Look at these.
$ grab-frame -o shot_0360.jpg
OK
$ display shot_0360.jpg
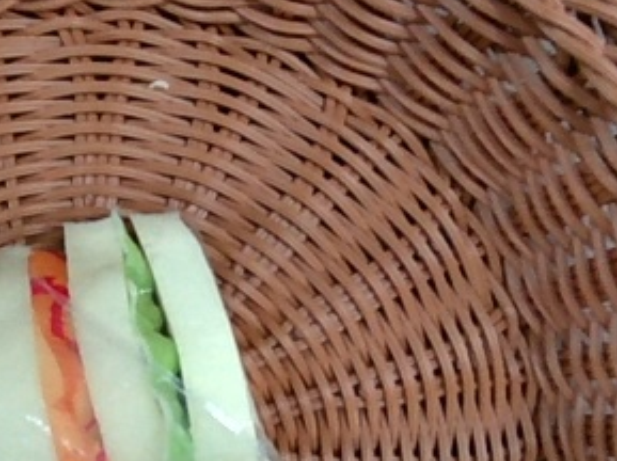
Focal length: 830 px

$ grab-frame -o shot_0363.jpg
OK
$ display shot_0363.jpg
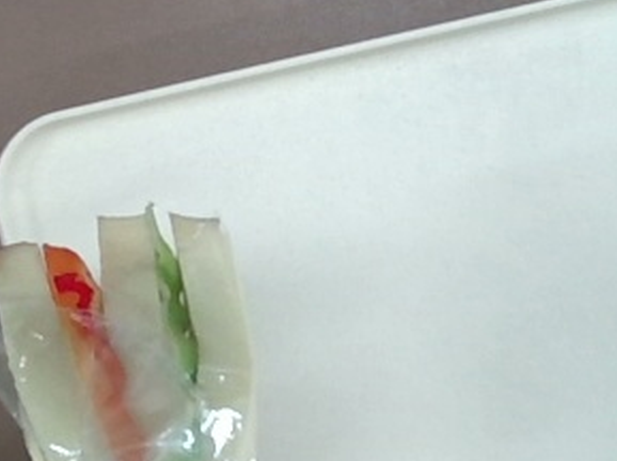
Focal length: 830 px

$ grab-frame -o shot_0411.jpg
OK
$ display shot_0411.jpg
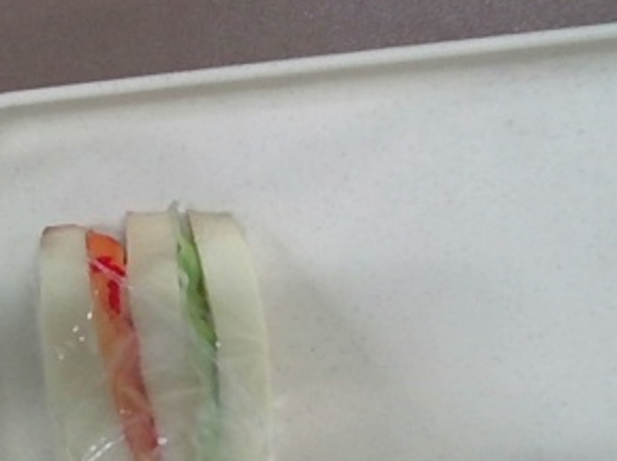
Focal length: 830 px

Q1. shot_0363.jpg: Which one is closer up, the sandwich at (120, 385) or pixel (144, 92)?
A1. the sandwich at (120, 385)

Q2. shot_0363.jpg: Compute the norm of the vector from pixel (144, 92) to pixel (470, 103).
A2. 4.9 in

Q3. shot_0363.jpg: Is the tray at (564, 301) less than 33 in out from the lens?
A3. yep

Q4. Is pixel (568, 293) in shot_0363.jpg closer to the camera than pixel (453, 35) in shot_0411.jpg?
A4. nope

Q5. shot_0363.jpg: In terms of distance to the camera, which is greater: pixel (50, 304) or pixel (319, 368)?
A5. pixel (319, 368)

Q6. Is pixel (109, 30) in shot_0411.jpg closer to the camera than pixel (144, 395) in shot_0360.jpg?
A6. nope

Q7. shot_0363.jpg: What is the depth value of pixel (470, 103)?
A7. 12.8 in

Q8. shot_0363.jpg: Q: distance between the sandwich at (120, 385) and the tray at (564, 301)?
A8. 8.5 in

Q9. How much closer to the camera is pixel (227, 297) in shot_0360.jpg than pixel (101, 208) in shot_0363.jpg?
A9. 4.8 in

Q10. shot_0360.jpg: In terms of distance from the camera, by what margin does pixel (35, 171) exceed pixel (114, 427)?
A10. 2.0 in

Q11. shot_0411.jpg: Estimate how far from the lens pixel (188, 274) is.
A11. 7.5 in

